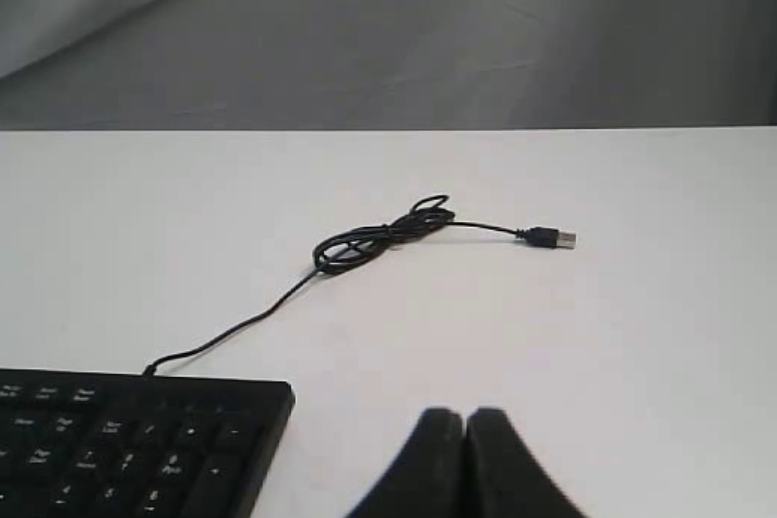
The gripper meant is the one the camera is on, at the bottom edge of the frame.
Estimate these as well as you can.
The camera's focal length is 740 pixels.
1. How far must I push the gripper forward so the fingertips line up with the keyboard seen at (119, 481), in inches? A rough figure will do.
Projected onto the approach axis, the distance from the fingertips to the keyboard seen at (119, 481) comes to 6 inches.
2. How far to the left or right of where the gripper is pointing is the keyboard seen at (119, 481), in inches? A rough figure will do.
The left/right gap between the gripper fingers and the keyboard seen at (119, 481) measures 5 inches left.
